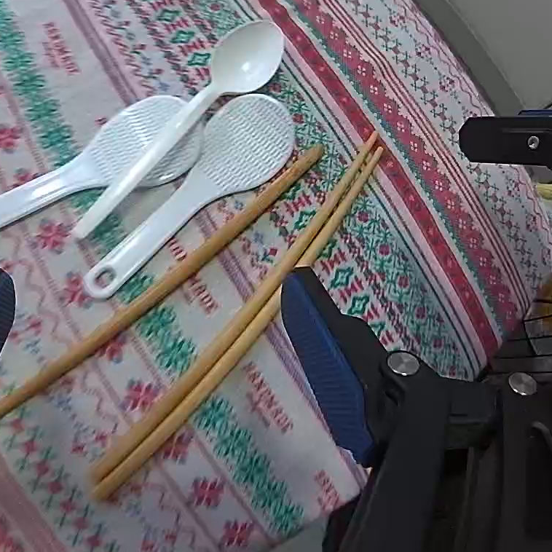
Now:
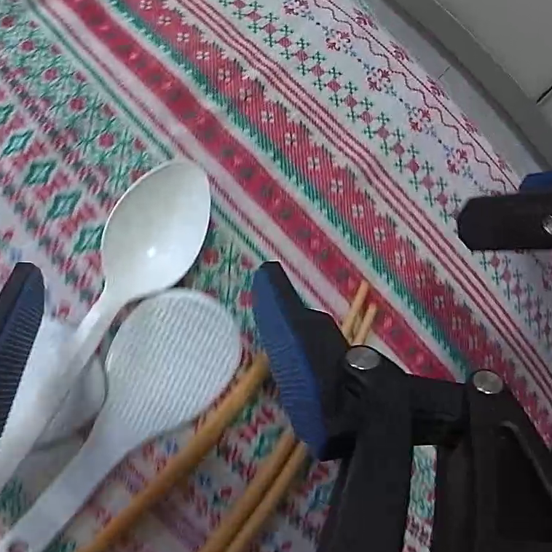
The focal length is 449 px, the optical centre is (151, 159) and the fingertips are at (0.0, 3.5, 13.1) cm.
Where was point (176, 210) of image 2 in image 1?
[262, 47]
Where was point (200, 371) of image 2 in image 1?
[265, 153]
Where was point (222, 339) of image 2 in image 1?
[281, 133]
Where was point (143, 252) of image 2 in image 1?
[239, 65]
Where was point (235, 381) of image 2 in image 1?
[286, 167]
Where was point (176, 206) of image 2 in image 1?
[263, 44]
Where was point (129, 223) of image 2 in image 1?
[233, 46]
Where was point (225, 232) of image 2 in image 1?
[287, 76]
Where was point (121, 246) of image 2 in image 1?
[225, 58]
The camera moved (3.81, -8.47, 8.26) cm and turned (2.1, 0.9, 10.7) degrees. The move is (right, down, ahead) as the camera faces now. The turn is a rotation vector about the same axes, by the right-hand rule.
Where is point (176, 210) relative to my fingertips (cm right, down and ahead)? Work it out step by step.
Match in image 1: (262, 47)
Lens distortion: small
Without the rotation = (262, 47) rotated by (-2.1, -0.9, -10.7) degrees = (233, 47)
Shift in y = 47 - 210 = -163 px
Pixels from centre = 47 - 159 = -112 px
Depth = (focal length * move down - pixels from centre * move ahead) / shift = (449 * (-8.47) - (-112) * 8.26) / (-163) = (-3803.03 - (-925.12)) / (-163) = -2877.91 / (-163) = 17.7 cm
Right of the camera = (x - centre x) * depth / focal length = (176 - 151) * 17.7 / 449 = 1.0 cm
Down from the camera = (y - centre y) * depth / focal length = (210 - 159) * 17.7 / 449 = 2.0 cm
From the fingertips = (right, down, depth) - fingertips = (1.0, 2.0, 17.7) - (0.0, 3.5, 13.1) = (1.0, -1.5, 4.6) cm
Would closing now pinch that exact spot? no
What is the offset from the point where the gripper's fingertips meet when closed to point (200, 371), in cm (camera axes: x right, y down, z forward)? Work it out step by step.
Match in image 1: (265, 153)
Lens distortion: too large to triangulate
Estimated depth: about 15.4 cm
Right of the camera: about 1.8 cm
Down from the camera: about 8.0 cm
From the fingertips = (right, down, depth) - fingertips = (1.8, 8.0, 15.4) - (0.0, 3.5, 13.1) = (1.8, 4.5, 2.3) cm
Would closing now pinch that exact spot? no
